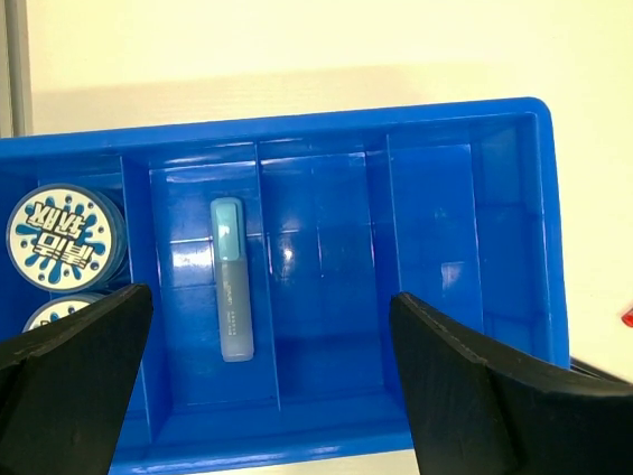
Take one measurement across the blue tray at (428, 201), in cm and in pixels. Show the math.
True size ≈ 19.7 cm
Edges: (245, 120), (273, 463)
Size in pixels = √((273 - 245)² + (463 - 120)²) = 344 px
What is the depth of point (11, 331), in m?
0.267
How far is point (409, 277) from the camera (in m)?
0.334
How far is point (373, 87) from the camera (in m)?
0.333
